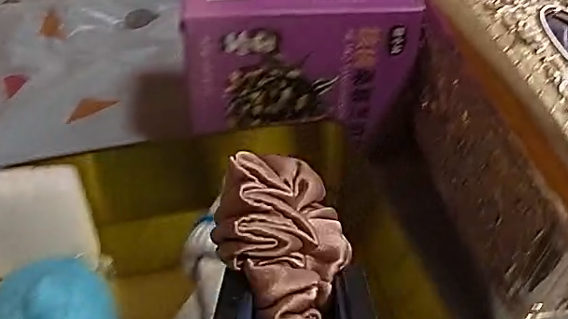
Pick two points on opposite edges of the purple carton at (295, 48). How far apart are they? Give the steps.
Physical size: about 11.8 cm
Opposite edges: (183, 46), (419, 52)
Size in the image = sqrt((419 - 183)^2 + (52 - 46)^2) = 236 px
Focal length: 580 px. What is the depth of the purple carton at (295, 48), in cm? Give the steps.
Distance from the camera = focal length * physical size / size in the image = 580 * 11.8 / 236 = 29.0 cm
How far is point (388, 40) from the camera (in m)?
0.281
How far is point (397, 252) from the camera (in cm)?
23.7
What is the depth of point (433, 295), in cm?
20.6
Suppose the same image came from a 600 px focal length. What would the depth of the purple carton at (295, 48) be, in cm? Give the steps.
Distance from the camera = focal length * physical size / size in the image = 600 * 11.8 / 236 = 30.0 cm
